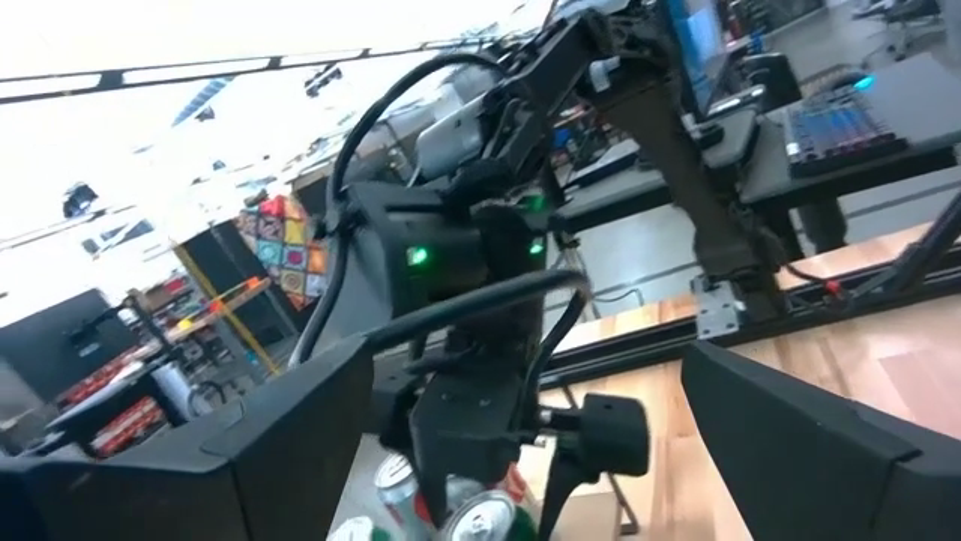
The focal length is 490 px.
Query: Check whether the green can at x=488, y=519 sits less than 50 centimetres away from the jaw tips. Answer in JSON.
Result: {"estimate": true}
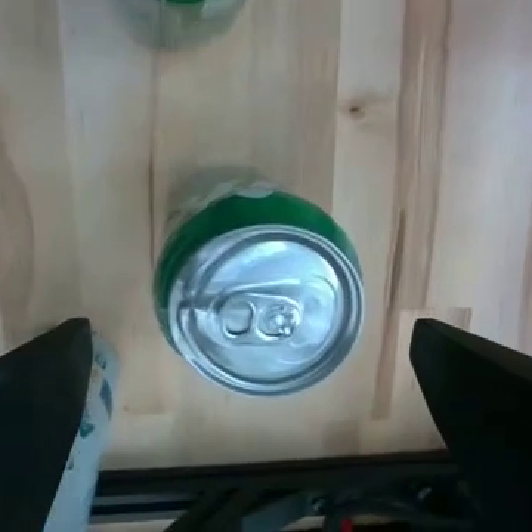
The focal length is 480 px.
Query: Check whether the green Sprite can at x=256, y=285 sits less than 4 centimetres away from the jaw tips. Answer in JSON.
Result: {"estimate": true}
